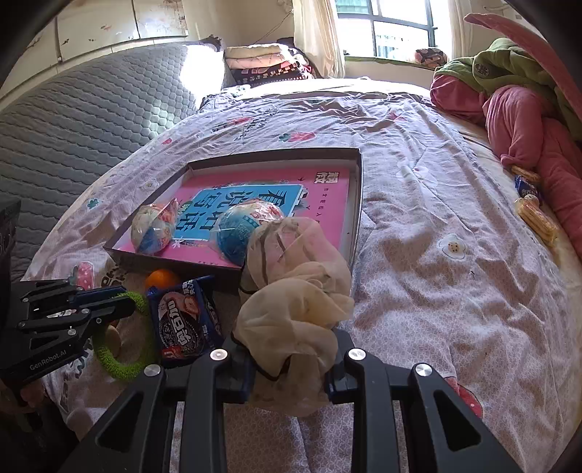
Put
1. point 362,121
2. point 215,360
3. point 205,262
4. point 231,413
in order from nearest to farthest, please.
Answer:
point 215,360
point 231,413
point 205,262
point 362,121

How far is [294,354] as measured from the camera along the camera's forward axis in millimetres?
76

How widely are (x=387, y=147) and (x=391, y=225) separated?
0.729 feet

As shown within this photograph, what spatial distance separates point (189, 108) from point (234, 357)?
4.594 feet

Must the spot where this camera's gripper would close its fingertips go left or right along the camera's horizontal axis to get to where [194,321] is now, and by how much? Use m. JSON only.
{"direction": "left", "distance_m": 0.066}

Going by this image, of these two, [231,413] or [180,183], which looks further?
[180,183]

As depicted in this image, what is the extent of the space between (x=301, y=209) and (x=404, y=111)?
1.745 ft

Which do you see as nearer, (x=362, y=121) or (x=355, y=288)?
(x=355, y=288)

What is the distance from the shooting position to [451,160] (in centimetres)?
28.7

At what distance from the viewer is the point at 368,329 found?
0.469 ft

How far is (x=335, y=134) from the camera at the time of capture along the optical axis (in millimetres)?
412

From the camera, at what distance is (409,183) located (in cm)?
25.0

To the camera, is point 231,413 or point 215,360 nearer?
point 215,360

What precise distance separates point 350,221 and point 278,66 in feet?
6.17

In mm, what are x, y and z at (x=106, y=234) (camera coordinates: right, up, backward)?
(-337, 38, -310)

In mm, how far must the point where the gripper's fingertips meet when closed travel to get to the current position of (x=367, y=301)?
62

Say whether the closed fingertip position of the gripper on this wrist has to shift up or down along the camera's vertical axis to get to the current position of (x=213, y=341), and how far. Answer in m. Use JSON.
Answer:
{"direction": "down", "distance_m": 0.022}

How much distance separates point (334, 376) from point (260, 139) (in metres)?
0.48

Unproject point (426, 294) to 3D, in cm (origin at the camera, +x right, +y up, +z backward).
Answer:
(11.4, -3.3, -15.8)

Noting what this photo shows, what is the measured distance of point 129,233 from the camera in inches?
10.45

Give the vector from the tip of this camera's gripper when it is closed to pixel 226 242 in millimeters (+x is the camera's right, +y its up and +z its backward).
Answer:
(-46, 45, -28)

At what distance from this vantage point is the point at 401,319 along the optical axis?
147 mm

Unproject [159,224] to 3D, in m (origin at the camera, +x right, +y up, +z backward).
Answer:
(-0.141, 0.033, -0.214)

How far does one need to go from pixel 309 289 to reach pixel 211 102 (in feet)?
3.58

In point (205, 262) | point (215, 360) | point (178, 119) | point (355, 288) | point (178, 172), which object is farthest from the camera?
point (178, 119)

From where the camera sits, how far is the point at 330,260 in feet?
0.34

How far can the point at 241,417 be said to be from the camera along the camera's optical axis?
4.54 inches
